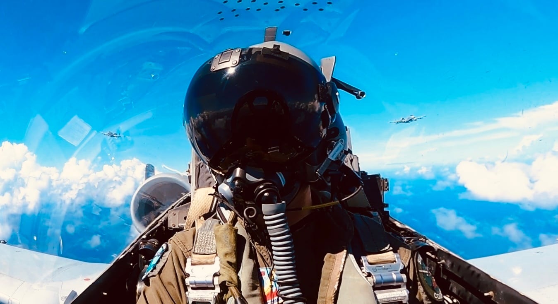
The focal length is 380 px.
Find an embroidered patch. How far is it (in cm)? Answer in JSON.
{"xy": [428, 279], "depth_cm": 70.2}
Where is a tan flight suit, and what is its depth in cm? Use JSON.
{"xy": [311, 263], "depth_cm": 71.3}
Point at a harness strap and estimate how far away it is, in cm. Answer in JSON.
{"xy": [203, 265], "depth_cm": 64.3}
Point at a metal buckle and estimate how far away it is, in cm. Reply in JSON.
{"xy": [387, 281], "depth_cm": 64.4}
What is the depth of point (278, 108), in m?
0.663
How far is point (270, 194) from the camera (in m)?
0.632
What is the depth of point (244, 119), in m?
0.657
